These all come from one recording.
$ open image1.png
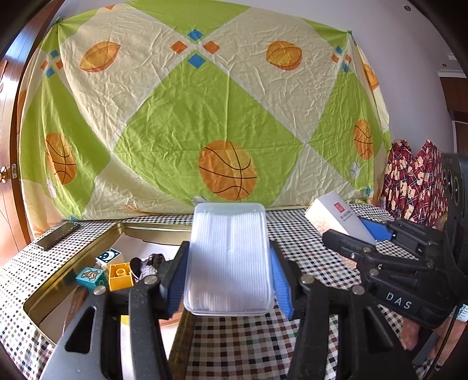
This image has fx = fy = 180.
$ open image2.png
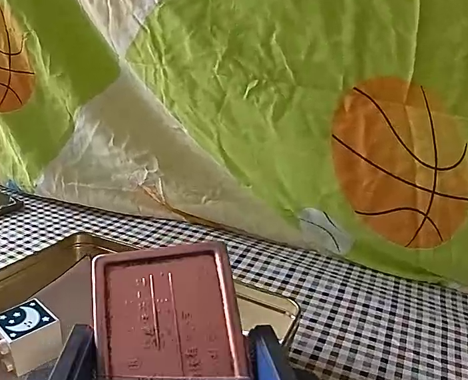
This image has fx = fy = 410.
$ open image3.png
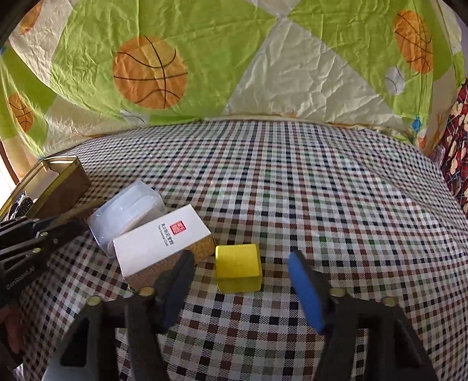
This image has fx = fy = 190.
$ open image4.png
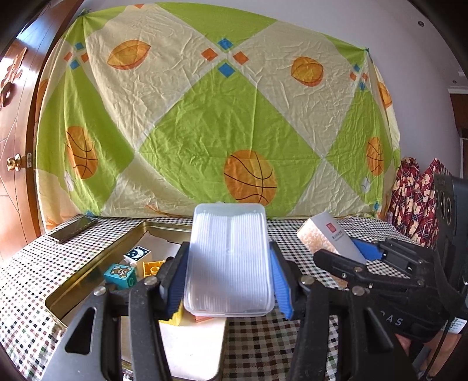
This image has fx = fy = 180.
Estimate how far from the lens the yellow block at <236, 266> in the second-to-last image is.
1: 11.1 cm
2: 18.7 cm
1
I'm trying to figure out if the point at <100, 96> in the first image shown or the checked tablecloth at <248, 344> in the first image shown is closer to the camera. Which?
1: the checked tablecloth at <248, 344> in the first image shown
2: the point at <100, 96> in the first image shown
1
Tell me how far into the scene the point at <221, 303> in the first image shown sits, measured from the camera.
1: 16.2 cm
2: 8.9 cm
2
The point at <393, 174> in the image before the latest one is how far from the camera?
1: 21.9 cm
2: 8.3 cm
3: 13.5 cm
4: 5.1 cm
1
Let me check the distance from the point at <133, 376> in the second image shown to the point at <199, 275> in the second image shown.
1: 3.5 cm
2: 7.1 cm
1
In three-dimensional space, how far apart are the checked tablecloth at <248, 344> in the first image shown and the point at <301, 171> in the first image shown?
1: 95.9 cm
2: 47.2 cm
2
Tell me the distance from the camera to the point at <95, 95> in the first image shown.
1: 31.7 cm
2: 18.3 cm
1
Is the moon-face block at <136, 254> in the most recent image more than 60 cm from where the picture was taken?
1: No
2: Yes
1
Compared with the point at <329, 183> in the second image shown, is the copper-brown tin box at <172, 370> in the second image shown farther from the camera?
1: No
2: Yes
1
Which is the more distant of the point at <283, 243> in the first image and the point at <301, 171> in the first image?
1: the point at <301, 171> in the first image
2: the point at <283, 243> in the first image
1
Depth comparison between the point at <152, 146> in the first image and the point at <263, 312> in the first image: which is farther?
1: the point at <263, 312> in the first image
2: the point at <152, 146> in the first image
2
